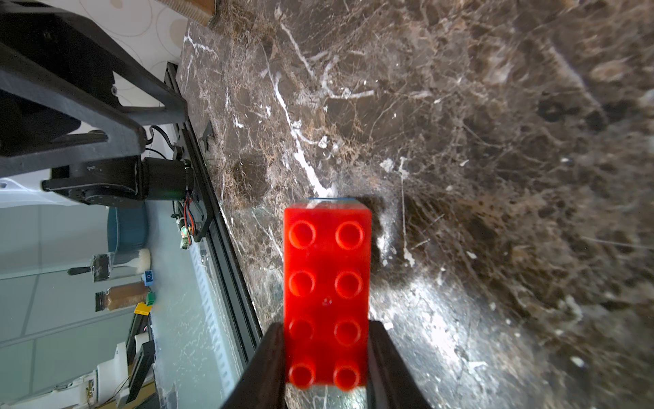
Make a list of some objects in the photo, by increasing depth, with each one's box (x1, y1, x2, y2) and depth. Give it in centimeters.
1. yellow plastic clip: [134, 302, 152, 316]; 59.2 cm
2. blue-gray bin: [107, 202, 149, 264]; 59.6 cm

